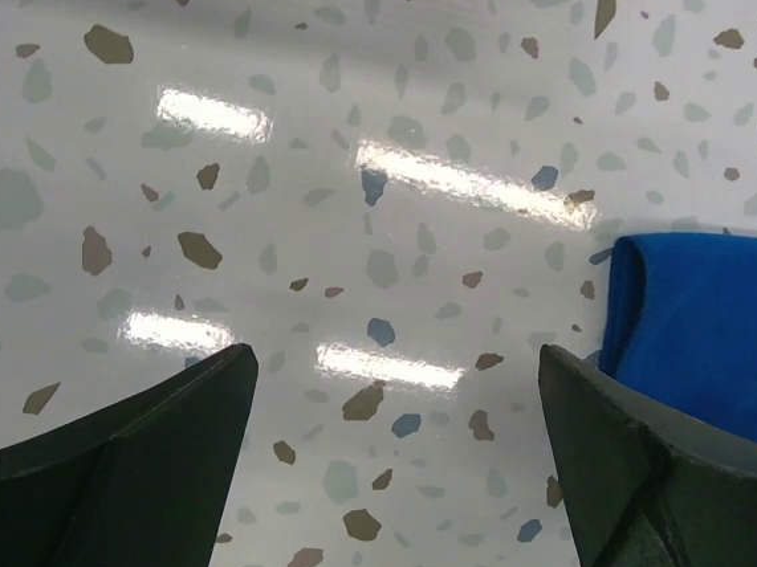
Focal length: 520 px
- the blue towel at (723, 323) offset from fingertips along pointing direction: 9 cm
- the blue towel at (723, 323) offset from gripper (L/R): right: 18 cm
